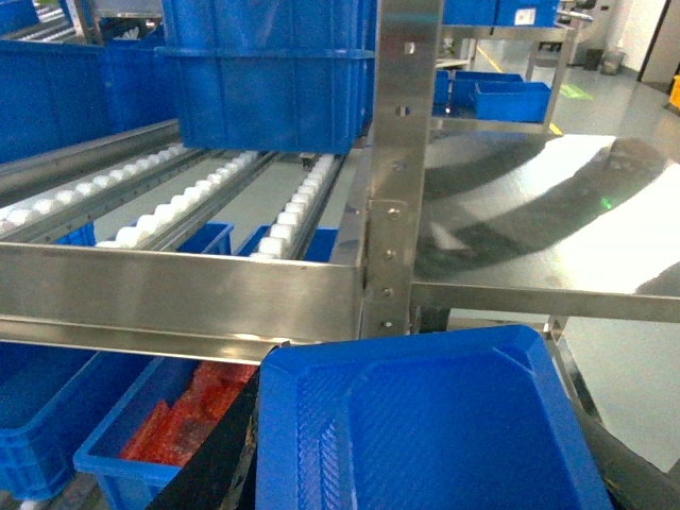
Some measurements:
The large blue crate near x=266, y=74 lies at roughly 70 cm from the camera.
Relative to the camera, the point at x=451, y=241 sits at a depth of 59 cm.
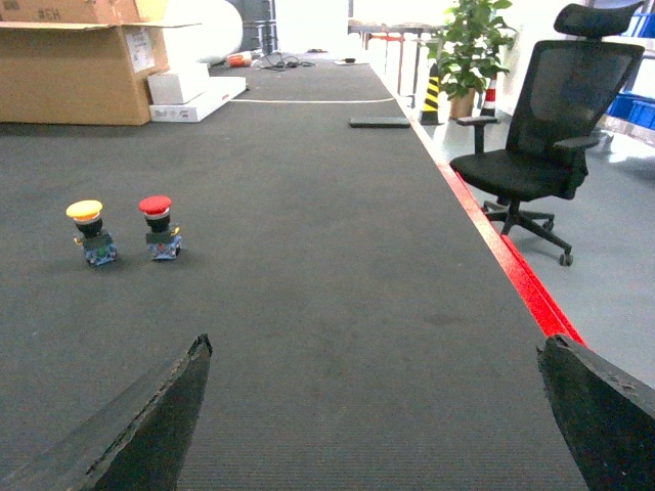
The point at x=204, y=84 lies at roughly 129 cm from the camera.
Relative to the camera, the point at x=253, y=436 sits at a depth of 32 cm.
